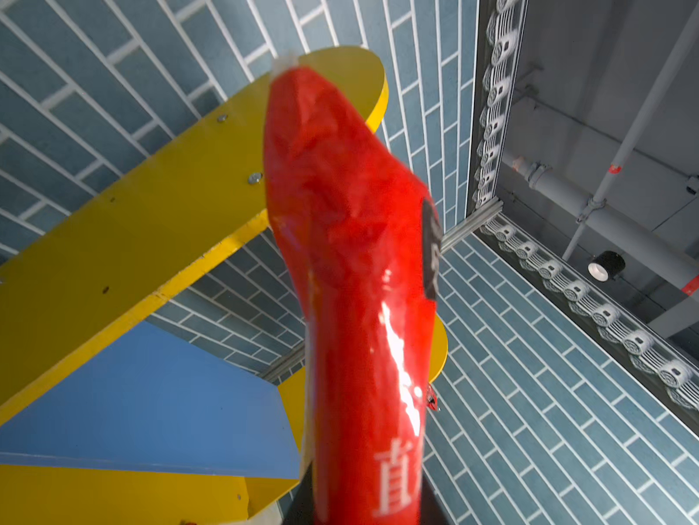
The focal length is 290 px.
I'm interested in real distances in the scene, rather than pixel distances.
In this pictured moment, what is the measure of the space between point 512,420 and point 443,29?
73.3 cm

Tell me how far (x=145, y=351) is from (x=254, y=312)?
0.978 ft

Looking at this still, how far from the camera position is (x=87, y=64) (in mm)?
328

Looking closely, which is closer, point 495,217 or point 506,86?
point 506,86

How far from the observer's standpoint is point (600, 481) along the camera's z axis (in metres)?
0.542

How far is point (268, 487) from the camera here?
22.83 inches

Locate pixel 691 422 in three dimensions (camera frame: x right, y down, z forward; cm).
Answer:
(69.0, 29.8, 53.8)

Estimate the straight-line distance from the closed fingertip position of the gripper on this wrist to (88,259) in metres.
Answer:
0.289

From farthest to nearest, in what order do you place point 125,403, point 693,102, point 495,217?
1. point 693,102
2. point 495,217
3. point 125,403

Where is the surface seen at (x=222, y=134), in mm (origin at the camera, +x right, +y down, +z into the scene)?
(-119, -110, 291)

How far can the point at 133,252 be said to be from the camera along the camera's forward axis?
0.237 metres

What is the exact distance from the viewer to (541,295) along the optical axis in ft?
2.442

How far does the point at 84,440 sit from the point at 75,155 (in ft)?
0.967

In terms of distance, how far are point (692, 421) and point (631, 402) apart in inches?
3.86

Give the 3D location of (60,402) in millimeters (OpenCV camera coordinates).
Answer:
(-265, 120, 271)

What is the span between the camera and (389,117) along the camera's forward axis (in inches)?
20.93

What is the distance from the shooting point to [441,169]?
0.690m

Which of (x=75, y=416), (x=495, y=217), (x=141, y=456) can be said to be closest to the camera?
(x=75, y=416)

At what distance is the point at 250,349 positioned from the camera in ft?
2.552

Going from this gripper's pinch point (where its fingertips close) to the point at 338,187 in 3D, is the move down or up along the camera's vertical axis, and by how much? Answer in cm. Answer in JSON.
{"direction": "up", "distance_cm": 7.2}

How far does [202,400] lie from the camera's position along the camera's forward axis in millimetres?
437

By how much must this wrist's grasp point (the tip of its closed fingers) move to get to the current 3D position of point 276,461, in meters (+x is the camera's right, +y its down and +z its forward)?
(-0.132, 0.275, 0.418)

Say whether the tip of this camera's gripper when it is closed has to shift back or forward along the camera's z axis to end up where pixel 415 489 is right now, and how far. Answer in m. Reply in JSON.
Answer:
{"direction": "back", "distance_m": 0.032}

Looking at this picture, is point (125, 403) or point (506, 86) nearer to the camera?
point (125, 403)

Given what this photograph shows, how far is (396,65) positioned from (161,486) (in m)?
0.709

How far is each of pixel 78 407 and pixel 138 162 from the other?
0.274m
